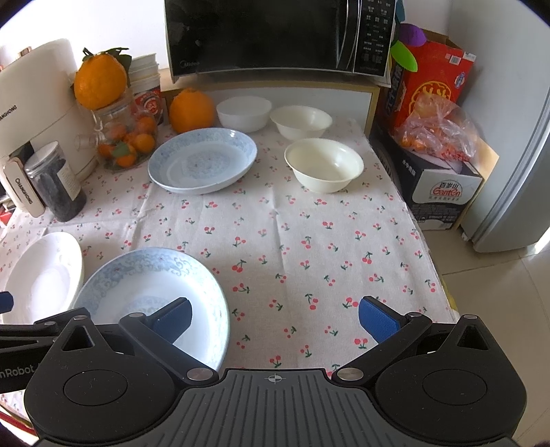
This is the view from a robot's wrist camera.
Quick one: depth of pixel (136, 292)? roughly 24.0 cm
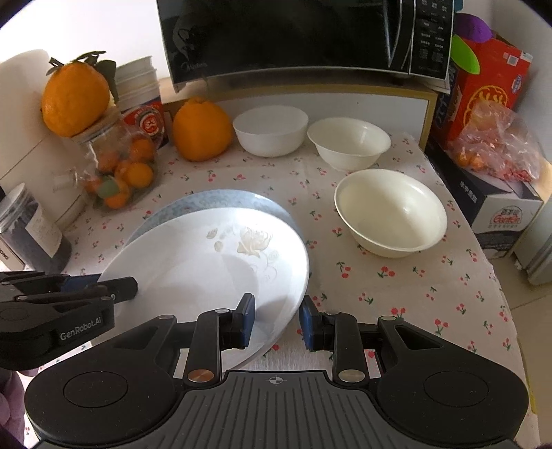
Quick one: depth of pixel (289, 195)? roughly 29.7 cm
